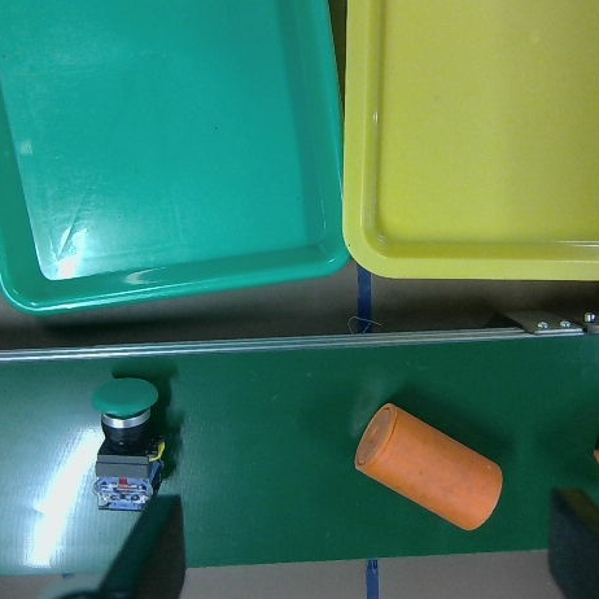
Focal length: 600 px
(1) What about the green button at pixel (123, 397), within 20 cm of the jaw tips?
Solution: Nope.
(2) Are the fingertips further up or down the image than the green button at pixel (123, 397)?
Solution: Down.
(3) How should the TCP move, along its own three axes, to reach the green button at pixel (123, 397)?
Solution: Left: 13.2 cm, down: 3.3 cm, forward: 20.9 cm.
